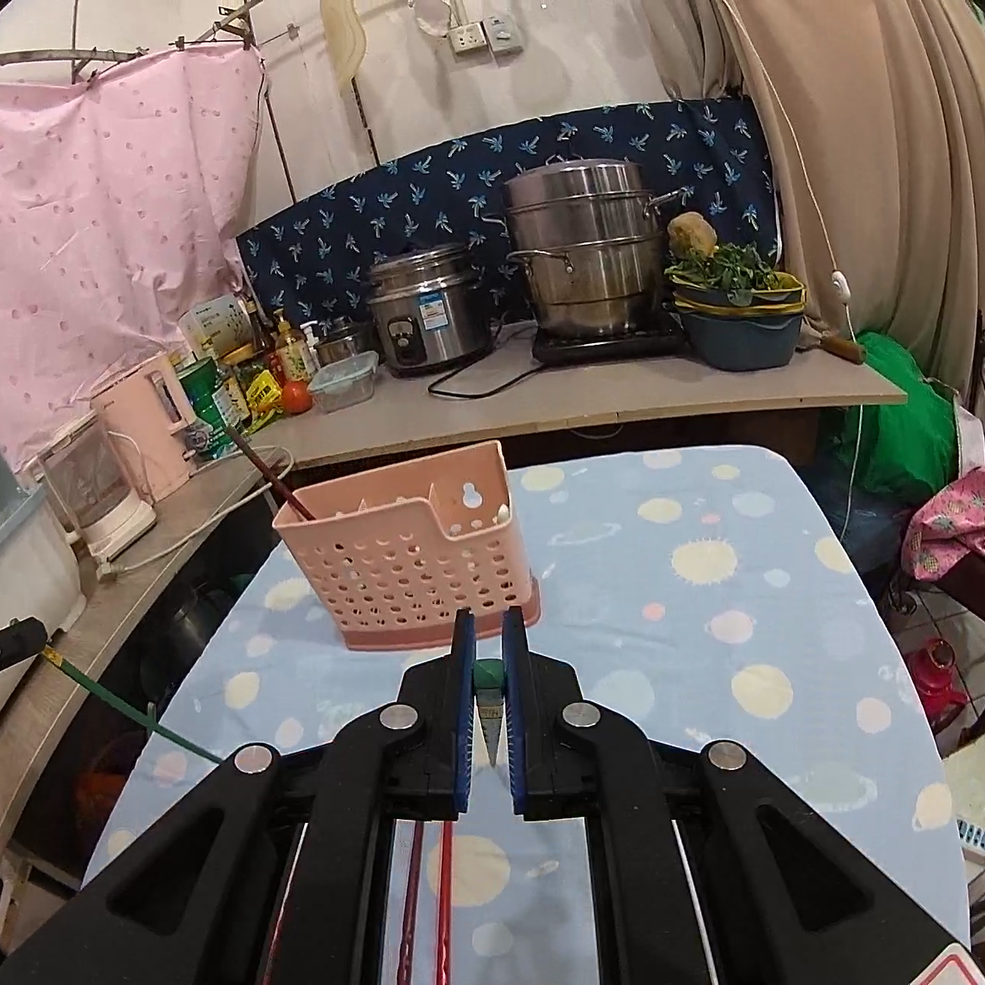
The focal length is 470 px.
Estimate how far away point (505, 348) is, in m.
1.02
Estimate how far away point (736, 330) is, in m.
0.61
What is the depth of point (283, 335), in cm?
106.5
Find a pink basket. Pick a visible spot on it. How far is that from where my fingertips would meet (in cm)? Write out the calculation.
Where the fingertips would meet: pixel (494, 638), depth ≈ 12.9 cm
Pink basket: pixel (404, 545), depth ≈ 34.2 cm
Ahead = object depth - fingertip depth = 34.2 - 12.9 = 21.3 cm
Right of the fingertips ≈ -6.4 cm
Down from the fingertips ≈ -1.0 cm
Distance = √(ahead² + right² + down²) = √(21.3² + (-6.4)² + (-1.0)²) = 22.3 cm
